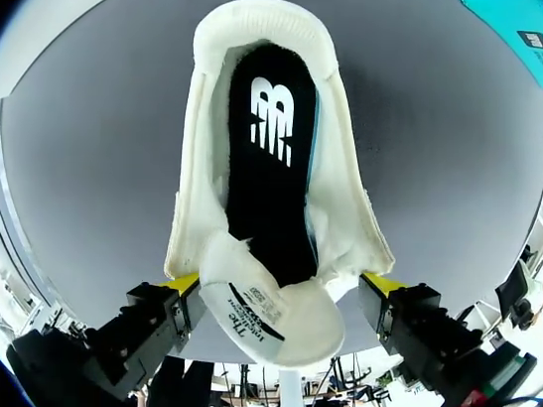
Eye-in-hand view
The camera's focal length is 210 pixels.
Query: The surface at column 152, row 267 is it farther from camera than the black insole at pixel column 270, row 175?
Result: Yes.
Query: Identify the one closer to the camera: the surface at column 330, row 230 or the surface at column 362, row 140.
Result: The closer one is the surface at column 330, row 230.
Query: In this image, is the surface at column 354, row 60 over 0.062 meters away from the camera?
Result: Yes.
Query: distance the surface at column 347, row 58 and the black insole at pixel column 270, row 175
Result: It's about 0.121 meters.
